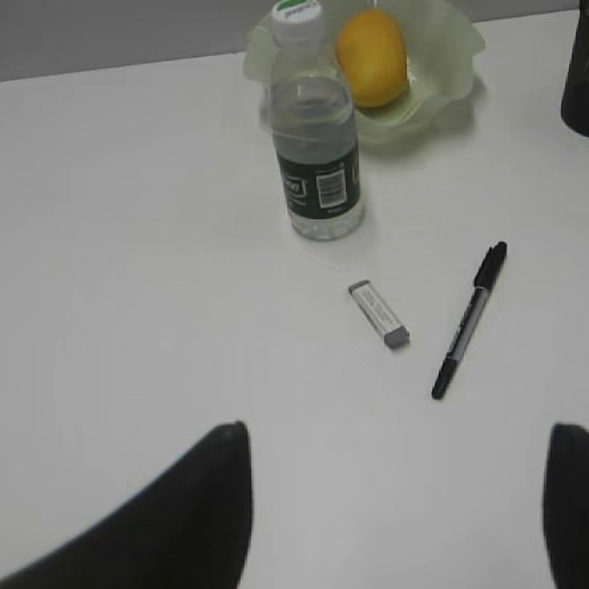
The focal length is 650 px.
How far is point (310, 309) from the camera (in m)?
0.46
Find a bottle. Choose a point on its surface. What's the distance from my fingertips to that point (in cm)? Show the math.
Where the fingertips would meet: at (394, 467), depth ~ 12.0 cm
Bottle: at (311, 112), depth ~ 42.3 cm
Ahead = object depth - fingertip depth = 42.3 - 12.0 = 30.3 cm
Right of the fingertips ~ -4.8 cm
Down from the fingertips ~ -15.0 cm
Distance = sqrt(ahead**2 + right**2 + down**2) = sqrt(30.3**2 + (-4.8)**2 + (-15.0)**2) = 34.1 cm
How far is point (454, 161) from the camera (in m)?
0.56
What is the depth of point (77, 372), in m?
0.44
